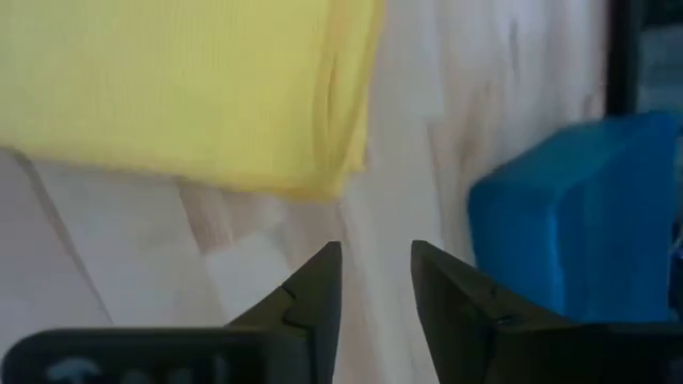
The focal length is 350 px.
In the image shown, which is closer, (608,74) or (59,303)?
(59,303)

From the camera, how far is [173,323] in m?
0.162

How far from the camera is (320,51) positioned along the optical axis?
0.558 feet

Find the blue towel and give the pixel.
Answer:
(566, 225)

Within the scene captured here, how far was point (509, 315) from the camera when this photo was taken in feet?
0.202

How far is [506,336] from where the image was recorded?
0.181 ft

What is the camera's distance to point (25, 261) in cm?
13.0

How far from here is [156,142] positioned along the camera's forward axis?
0.142 meters

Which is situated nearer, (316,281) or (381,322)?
(316,281)

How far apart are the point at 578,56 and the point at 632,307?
0.789 ft

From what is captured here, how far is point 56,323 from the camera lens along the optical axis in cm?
13.8

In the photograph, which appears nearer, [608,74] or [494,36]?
[494,36]

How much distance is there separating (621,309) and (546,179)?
0.208 meters

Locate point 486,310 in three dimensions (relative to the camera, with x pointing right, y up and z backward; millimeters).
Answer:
(26, -21, -63)

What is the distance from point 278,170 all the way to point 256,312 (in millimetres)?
112

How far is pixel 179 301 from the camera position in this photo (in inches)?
6.36

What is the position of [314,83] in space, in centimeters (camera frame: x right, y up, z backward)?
(-1.5, 5.4, -17.2)

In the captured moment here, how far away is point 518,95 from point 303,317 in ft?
0.862
